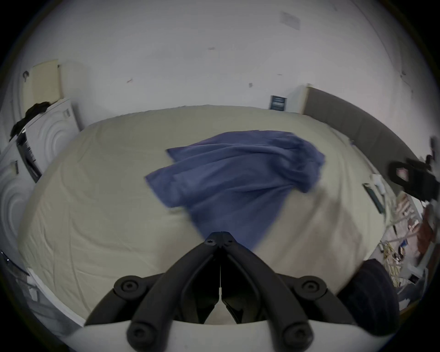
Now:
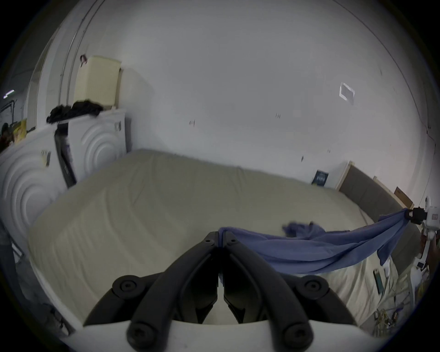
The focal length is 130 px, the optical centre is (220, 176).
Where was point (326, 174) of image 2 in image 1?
[283, 99]
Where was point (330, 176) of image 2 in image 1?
[289, 100]
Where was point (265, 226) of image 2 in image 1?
[201, 137]
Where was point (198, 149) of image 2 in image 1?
[142, 103]
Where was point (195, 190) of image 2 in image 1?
[133, 129]
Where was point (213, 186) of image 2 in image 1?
[151, 122]
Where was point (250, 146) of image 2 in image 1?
[192, 83]
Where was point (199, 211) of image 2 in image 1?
[132, 142]
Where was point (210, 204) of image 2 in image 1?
[144, 134]
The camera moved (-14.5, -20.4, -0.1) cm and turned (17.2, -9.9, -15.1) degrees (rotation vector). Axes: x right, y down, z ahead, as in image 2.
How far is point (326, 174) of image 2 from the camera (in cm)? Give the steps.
Same point in image 1: (283, 99)
Lens distortion: too large to triangulate
Depth by eye ≈ 103.5 cm
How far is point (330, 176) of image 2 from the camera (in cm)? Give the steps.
Same point in image 1: (289, 100)
Lens distortion: too large to triangulate
Depth by eye ≈ 103.7 cm
